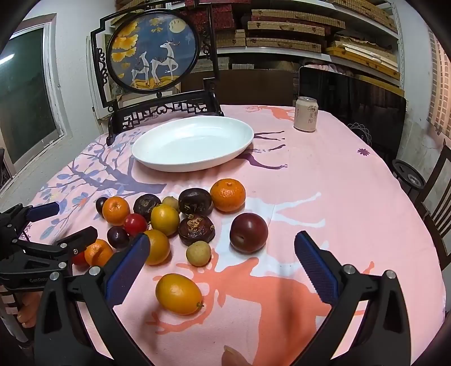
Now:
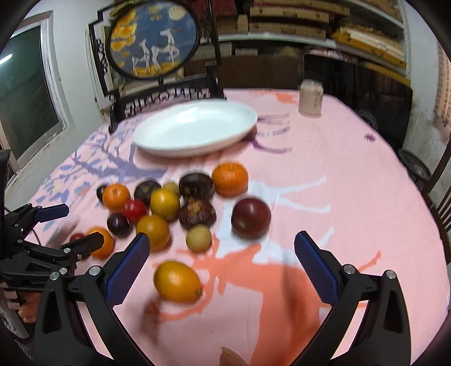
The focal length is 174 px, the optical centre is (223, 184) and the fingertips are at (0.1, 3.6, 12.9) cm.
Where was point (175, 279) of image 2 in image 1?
[176, 290]
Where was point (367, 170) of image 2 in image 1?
[360, 184]
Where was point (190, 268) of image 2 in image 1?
[190, 280]
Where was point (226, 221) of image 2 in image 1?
[225, 236]
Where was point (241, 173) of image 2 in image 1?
[239, 190]
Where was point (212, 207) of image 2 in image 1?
[211, 222]
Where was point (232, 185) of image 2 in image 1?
[231, 201]
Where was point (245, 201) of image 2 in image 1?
[243, 217]
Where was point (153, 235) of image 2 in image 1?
[154, 250]
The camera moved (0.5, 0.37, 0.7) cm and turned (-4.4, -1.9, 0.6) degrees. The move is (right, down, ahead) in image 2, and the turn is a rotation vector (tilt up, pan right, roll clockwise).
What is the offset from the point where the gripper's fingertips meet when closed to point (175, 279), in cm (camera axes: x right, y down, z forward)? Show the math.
Same point in image 1: (176, 290)
Lens distortion: too large to triangulate
Estimated depth ≈ 11.3 cm
Right of the camera ≈ -3.6 cm
Down from the camera ≈ 7.1 cm
From the fingertips = (right, down, depth) - fingertips = (-3.6, 7.1, 11.3) - (0.1, 3.6, 12.9) = (-3.7, 3.5, -1.6) cm
Would the fingertips close on that exact spot? no
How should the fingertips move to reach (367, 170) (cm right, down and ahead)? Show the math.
Same point in image 1: (360, 184)
Lens distortion: too large to triangulate
Estimated depth ≈ 21.5 cm
Right of the camera ≈ 24.0 cm
Down from the camera ≈ -2.3 cm
From the fingertips = (right, down, depth) - fingertips = (24.0, -2.3, 21.5) - (0.1, 3.6, 12.9) = (23.9, -5.9, 8.6) cm
Would the fingertips close on that exact spot? no
